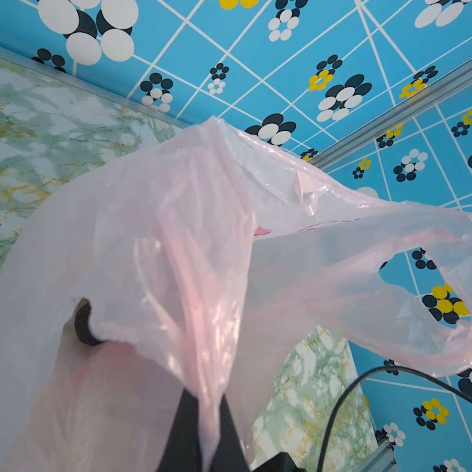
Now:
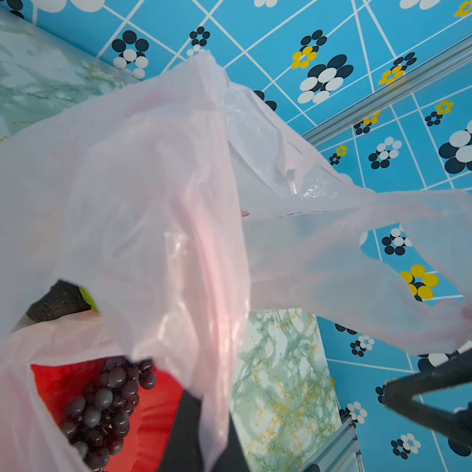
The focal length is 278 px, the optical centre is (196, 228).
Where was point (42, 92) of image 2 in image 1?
[82, 136]
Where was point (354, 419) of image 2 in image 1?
[391, 441]
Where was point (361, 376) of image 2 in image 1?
[397, 396]
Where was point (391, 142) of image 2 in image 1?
[416, 154]
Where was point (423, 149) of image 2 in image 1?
[451, 160]
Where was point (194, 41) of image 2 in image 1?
[214, 75]
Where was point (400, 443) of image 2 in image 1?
[443, 469]
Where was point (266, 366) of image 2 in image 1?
[295, 384]
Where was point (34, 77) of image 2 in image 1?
[75, 123]
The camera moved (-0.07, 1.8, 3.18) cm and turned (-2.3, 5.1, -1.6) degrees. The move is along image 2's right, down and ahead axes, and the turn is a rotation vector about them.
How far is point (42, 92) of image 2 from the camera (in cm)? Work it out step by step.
Match in image 1: (82, 136)
Lens distortion: small, but non-square pixels can throw off triangulation
Estimated depth ≈ 40.3 cm
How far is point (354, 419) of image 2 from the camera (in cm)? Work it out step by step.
Match in image 1: (391, 441)
Lens distortion: small, but non-square pixels can throw off triangulation
Estimated depth ≈ 73.5 cm
